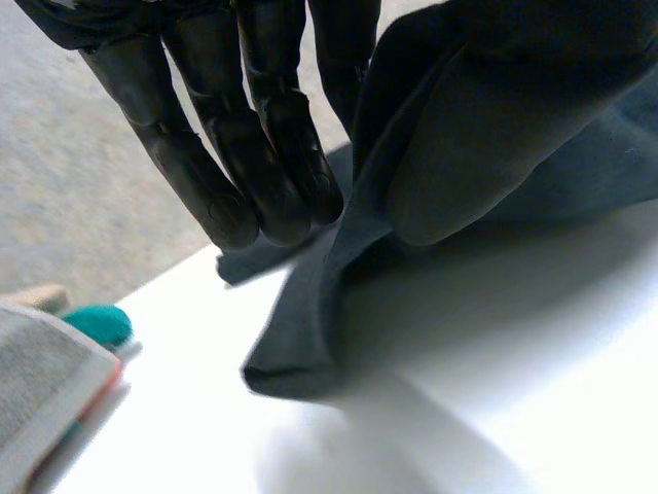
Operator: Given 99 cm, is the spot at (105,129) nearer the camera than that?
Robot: Yes.
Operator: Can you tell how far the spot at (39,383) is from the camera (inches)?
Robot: 10.4 in.
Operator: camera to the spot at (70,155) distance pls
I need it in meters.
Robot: 0.562 m.
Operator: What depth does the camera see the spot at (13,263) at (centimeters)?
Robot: 55.6 cm.
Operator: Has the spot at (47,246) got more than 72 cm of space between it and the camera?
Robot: No.
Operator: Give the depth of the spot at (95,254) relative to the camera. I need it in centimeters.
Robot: 59.7 cm.
